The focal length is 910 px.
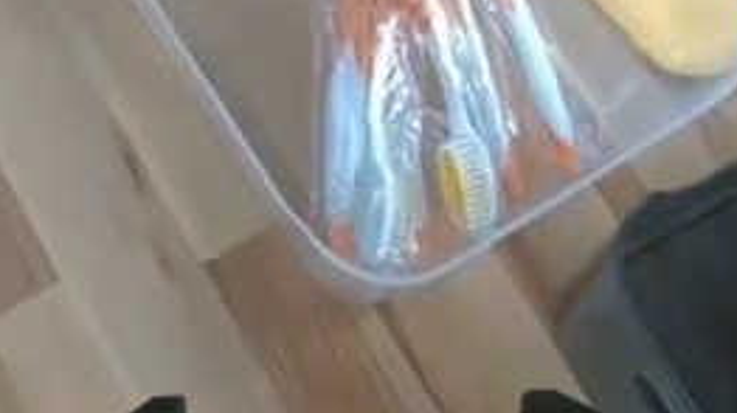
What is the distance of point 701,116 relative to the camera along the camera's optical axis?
1.124ft

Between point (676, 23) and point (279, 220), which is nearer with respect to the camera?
point (279, 220)

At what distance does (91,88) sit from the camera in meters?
0.321

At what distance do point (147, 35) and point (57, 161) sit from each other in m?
0.057

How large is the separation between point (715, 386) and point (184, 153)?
0.653ft

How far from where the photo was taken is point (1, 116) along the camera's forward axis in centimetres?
31.5

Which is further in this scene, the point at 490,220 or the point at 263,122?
the point at 263,122

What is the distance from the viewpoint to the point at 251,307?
1.000 ft

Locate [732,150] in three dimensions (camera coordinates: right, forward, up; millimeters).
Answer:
(130, 341, 20)

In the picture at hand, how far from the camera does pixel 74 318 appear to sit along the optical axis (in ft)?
0.974

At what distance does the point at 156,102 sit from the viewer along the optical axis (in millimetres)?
323

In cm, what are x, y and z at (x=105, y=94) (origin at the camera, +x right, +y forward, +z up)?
(-9.5, 32.1, 4.0)

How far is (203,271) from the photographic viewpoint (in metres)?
0.307

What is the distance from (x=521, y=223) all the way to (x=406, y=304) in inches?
1.95

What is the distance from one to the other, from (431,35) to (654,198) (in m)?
0.102

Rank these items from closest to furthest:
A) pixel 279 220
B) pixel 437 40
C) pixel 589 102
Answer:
1. pixel 437 40
2. pixel 279 220
3. pixel 589 102

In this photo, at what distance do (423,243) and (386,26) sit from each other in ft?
0.228

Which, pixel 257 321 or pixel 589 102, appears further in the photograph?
pixel 589 102

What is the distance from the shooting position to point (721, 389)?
31.5cm

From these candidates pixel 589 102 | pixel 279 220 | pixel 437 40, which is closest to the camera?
pixel 437 40

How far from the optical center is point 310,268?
1.021ft

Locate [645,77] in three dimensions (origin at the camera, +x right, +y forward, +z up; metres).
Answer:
(0.100, 0.346, 0.047)

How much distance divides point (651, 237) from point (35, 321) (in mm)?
214
